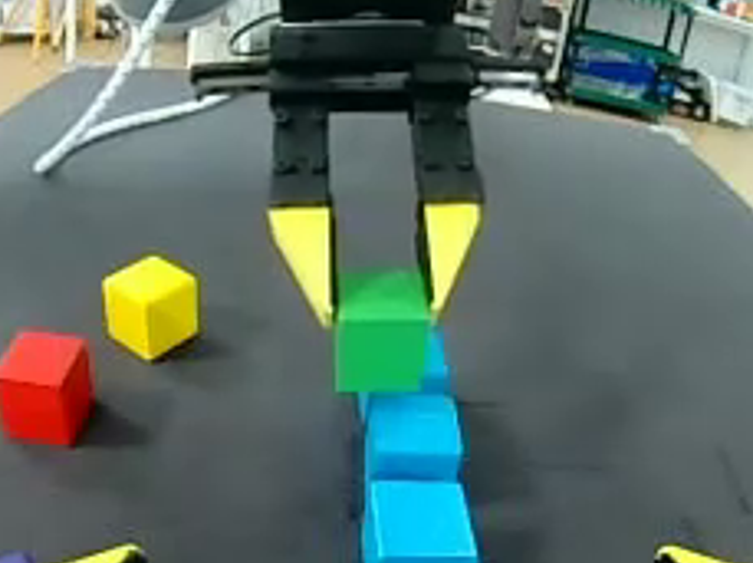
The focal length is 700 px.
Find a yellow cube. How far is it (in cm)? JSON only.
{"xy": [152, 297], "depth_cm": 27.3}
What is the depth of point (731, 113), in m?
4.28
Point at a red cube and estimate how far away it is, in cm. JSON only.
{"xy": [44, 373], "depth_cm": 22.2}
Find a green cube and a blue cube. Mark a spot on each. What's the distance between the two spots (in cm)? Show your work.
Green cube: at (386, 321), depth ≈ 21.6 cm
Blue cube: at (415, 528), depth ≈ 19.7 cm
Offset in the image plane ≈ 6.1 cm
Depth offset = 21.6 − 19.7 = 1.9 cm
Total distance = √(offset in the image plane² + depth offset²) = √(6.1² + 1.9²) = 6.4 cm
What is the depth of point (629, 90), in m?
3.89
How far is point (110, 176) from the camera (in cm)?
43.5
